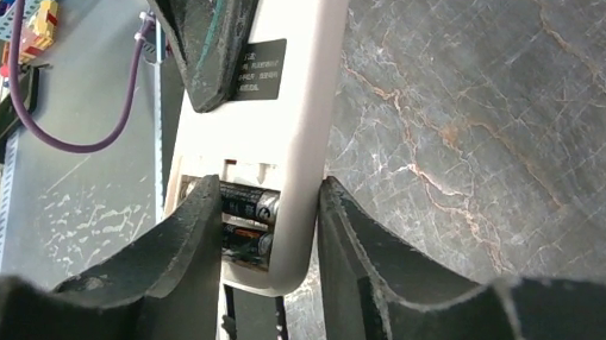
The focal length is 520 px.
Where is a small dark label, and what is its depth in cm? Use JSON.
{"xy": [260, 70], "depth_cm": 14.2}
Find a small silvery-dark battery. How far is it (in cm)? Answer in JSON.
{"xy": [247, 240], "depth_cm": 13.5}
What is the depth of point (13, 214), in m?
0.672
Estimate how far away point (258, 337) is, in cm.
33.2
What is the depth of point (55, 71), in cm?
71.9
